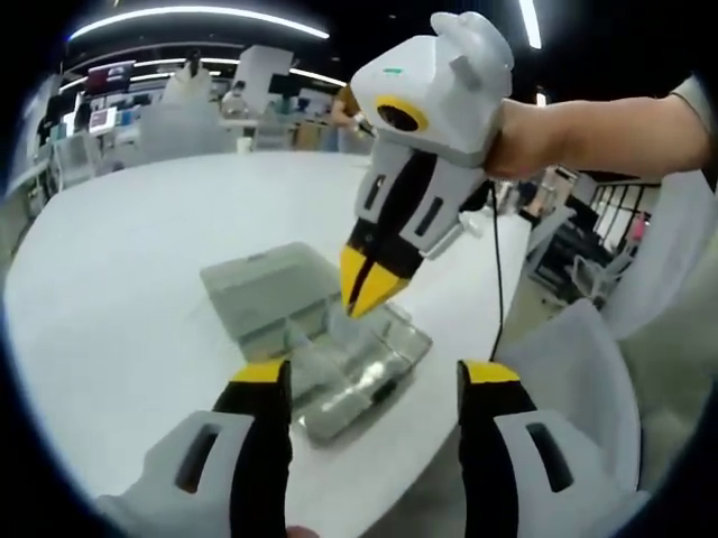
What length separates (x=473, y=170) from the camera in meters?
0.124

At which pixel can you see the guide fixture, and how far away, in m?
[349,365], 0.244 m

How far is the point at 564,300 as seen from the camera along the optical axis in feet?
7.374

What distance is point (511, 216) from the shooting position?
131.8 centimetres

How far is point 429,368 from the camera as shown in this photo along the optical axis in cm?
26.6

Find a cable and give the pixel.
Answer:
(499, 274)

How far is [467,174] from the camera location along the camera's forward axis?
0.415 ft

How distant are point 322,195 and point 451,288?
0.441 meters

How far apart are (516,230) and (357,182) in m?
0.833

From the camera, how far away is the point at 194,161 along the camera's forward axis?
704mm

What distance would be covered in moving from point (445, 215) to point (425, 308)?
0.824 ft

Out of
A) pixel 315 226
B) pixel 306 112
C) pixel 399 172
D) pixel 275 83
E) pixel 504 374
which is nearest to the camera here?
pixel 504 374

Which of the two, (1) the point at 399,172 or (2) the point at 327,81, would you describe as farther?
(2) the point at 327,81

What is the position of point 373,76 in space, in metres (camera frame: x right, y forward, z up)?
(0.002, 0.088, 0.087)

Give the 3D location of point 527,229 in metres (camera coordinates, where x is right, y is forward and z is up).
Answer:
(0.952, 1.200, 0.193)

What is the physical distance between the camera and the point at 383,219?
15.9 cm

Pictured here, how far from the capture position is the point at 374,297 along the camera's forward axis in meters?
0.157

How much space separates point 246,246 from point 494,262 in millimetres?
601

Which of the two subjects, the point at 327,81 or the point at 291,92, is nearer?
the point at 291,92
